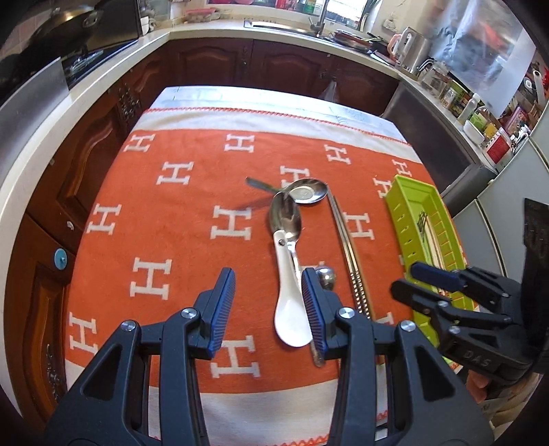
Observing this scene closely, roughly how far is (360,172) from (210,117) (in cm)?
29.6

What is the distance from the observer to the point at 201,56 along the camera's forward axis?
0.66 m

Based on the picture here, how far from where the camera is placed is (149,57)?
46.6 centimetres

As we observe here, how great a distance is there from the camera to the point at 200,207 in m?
0.25

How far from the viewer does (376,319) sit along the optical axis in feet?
0.69

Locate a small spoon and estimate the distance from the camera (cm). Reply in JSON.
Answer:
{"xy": [326, 276], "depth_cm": 23.0}

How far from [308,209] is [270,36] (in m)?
0.79

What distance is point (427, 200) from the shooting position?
1.073ft

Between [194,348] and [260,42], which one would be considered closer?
[194,348]

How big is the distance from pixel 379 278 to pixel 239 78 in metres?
0.92

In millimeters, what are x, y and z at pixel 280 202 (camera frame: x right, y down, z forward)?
(15, -16, 251)

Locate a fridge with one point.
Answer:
[515, 213]

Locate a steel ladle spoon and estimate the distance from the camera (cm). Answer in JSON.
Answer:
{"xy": [307, 190], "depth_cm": 29.1}

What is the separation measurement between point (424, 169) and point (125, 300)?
2.123 ft

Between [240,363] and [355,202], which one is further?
[355,202]

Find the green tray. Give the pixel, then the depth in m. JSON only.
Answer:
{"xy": [403, 220], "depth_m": 0.272}

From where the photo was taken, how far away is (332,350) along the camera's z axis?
6.4 cm

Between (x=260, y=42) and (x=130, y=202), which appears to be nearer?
(x=130, y=202)

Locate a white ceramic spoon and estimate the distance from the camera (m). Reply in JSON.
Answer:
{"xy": [290, 309], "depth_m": 0.198}

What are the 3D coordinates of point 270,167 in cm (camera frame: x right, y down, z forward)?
(0.3, -7.2, 31.1)

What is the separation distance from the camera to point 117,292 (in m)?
0.18

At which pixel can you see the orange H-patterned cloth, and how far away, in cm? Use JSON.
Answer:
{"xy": [178, 213], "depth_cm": 24.3}

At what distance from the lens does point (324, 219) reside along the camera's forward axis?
278 mm
